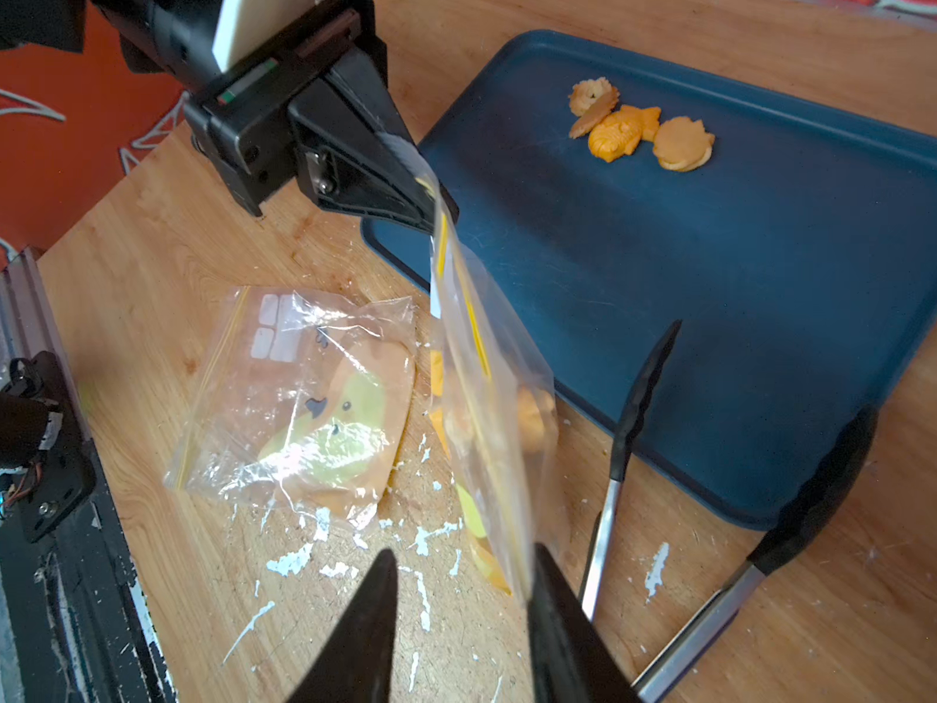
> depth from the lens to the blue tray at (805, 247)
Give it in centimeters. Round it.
The blue tray at (805, 247) sits 26 centimeters from the camera.
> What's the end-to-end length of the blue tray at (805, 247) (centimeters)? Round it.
Physically, the blue tray at (805, 247) is about 40 centimeters in length.
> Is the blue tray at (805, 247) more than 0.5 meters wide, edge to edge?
No.
